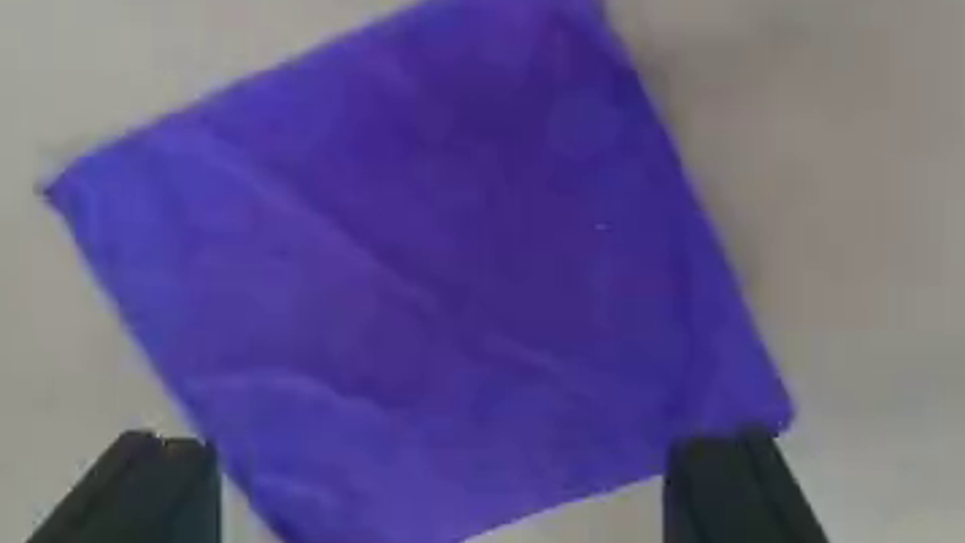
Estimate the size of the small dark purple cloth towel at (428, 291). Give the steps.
True size ≈ 28.7 cm
Opposite edges: (183, 402), (686, 176)
Apparent size = √((686 − 183)² + (402 − 176)²) = 551 px
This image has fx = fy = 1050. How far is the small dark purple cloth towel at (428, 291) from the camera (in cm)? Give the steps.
Distance = focal length × true size / apparent size = 1050 × 28.7 / 551 = 54.7 cm
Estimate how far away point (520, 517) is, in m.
0.575
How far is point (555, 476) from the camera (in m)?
0.565
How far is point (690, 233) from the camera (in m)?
0.511
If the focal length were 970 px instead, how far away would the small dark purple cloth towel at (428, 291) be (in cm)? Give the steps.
Distance = focal length × true size / apparent size = 970 × 28.7 / 551 = 50.5 cm
